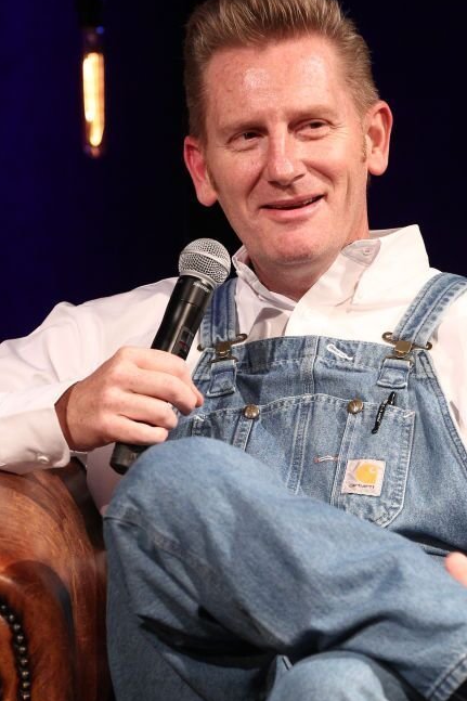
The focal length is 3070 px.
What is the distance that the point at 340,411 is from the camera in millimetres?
4150

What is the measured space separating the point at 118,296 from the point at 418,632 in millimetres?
2178

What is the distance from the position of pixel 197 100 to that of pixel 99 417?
96 cm

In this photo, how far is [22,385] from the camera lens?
4.64m

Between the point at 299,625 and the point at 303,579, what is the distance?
59 mm

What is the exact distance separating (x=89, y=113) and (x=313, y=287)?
6.46 ft

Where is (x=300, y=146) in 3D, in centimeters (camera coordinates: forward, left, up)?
(447, -10, 30)

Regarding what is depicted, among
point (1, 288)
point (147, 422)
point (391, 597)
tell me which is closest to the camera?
point (391, 597)

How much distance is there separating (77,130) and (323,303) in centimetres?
242

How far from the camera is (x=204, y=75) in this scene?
15.3 feet

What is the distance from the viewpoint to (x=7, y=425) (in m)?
4.07

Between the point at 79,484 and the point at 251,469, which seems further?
the point at 79,484

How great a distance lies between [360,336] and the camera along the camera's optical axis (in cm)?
429

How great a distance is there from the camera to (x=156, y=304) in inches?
188

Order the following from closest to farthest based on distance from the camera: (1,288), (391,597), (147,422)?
(391,597) < (147,422) < (1,288)

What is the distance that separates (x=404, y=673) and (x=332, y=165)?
1.74 m

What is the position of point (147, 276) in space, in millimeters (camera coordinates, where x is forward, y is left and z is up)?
(7024, 196, 168)

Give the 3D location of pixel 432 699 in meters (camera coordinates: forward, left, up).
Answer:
(2.79, -0.18, -0.32)

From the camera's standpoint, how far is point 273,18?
456 centimetres

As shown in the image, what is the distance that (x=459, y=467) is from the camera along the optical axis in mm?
4001

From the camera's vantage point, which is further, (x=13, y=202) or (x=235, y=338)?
(x=13, y=202)

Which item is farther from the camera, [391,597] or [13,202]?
[13,202]

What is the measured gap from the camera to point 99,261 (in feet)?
22.3
